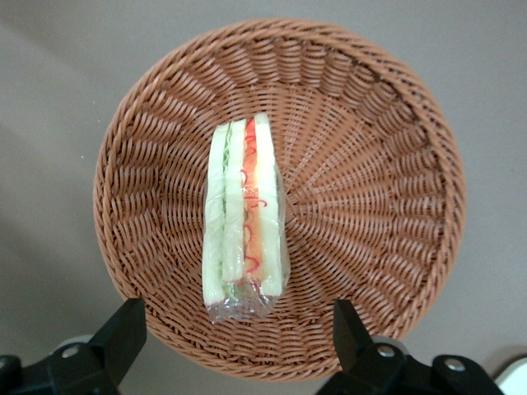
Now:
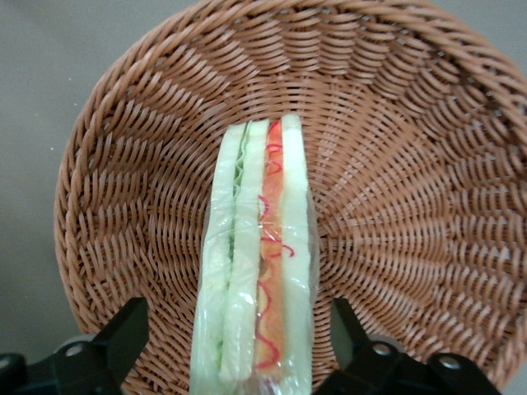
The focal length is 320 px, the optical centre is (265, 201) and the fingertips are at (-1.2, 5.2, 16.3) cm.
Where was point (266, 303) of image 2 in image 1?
[249, 236]
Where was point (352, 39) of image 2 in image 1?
[298, 57]
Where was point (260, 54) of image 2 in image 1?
[235, 72]
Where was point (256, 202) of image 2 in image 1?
[239, 173]
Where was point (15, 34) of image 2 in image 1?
[52, 73]
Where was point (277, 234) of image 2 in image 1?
[255, 193]
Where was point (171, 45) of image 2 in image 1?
[172, 72]
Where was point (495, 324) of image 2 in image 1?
[425, 255]
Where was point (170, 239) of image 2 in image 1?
[178, 218]
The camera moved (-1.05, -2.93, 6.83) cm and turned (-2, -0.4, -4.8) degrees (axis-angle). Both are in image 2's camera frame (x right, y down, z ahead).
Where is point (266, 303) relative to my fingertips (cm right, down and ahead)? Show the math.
Match in image 1: (249, 236)
Lens distortion: small
Corrected for the turn = (249, 236) rotated by (2, 0.4, 4.8) degrees = (249, 223)
Disparity in y = 223 − 303 = -80 px
Pixels from centre = 223 − 201 = 22 px
Depth = (focal length × move down − pixels from centre × move ahead) / disparity = (320 × (-2.93) − 22 × 6.83) / (-80) = (-937.6 − 150.26) / (-80) = -1087.86 / (-80) = 13.6 cm
Right of the camera = (x − centre x) × depth / focal length = (266 − 265) × 13.6 / 320 = 0.0 cm
Down from the camera = (y − centre y) × depth / focal length = (303 − 201) × 13.6 / 320 = 4.3 cm
Offset = (right, down, depth) − fingertips = (0.0, 4.3, 13.6) − (-1.2, 5.2, 16.3) = (1.2, -0.9, -2.7) cm
Between the fingers? maybe
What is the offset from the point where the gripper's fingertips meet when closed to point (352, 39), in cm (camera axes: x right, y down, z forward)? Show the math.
Match in image 1: (298, 57)
Lens distortion: small
Corrected for the turn = (298, 57) rotated by (2, 0.4, 4.8) degrees = (313, 47)
Disparity in x = 313 − 352 = -39 px
Pixels from centre = 313 − 265 = 48 px
Depth = (focal length × move right − pixels from centre × move ahead) / disparity = (320 × (-1.05) − 48 × 6.83) / (-39) = (-336 − 327.84) / (-39) = -663.84 / (-39) = 17.0 cm
Right of the camera = (x − centre x) × depth / focal length = (352 − 265) × 17.0 / 320 = 4.6 cm
Down from the camera = (y − centre y) × depth / focal length = (39 − 201) × 17.0 / 320 = -8.6 cm
Offset = (right, down, depth) − fingertips = (4.6, -8.6, 17.0) − (-1.2, 5.2, 16.3) = (5.8, -13.8, 0.7) cm
Between the fingers? no
